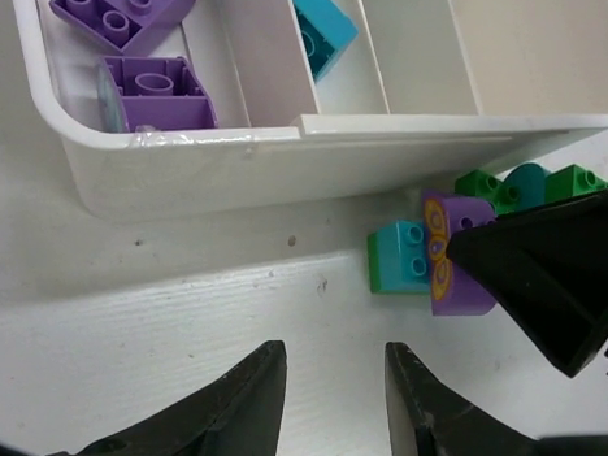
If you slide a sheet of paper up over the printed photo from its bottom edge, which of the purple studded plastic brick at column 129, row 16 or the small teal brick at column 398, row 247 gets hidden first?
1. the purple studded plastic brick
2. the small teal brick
2
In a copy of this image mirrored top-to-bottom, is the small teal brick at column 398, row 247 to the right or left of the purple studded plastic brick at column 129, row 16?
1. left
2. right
2
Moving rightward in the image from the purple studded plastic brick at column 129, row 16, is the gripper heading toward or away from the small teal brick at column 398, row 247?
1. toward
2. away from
1
